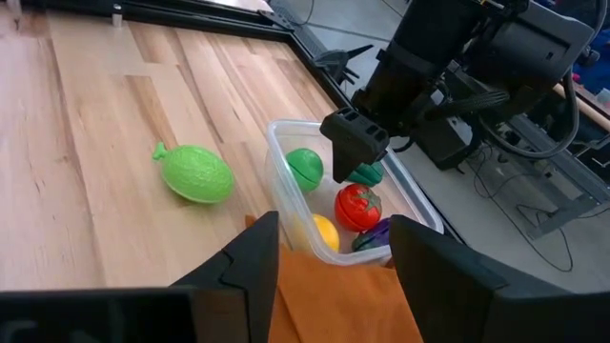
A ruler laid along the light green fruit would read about 8.3 centimetres.
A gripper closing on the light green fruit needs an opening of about 5.1 centimetres.
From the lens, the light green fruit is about 28.6 centimetres away.
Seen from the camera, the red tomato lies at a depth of 33.6 centimetres.
